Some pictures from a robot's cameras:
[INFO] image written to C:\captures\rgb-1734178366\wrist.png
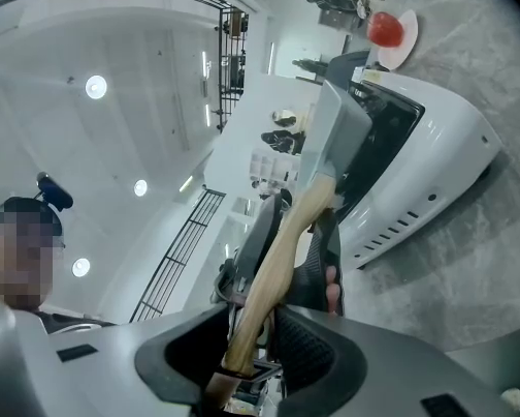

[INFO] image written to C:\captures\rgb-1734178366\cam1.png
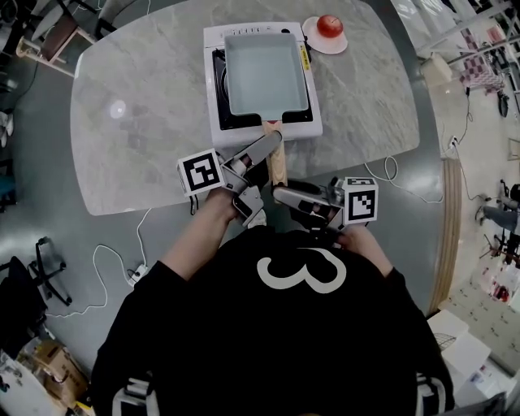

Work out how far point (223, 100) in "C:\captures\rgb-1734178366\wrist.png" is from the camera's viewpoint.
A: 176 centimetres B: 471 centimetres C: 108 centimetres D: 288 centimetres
B
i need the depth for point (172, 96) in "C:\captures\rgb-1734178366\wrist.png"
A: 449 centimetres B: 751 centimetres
A
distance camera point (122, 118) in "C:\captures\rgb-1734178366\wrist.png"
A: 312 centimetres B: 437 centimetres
A
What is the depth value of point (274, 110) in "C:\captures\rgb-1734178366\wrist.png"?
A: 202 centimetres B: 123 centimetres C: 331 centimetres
C
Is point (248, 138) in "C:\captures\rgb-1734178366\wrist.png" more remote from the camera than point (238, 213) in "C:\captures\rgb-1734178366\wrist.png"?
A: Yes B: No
B
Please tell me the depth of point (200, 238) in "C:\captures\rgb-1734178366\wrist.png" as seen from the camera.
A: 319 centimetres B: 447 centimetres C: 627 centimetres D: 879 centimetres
B
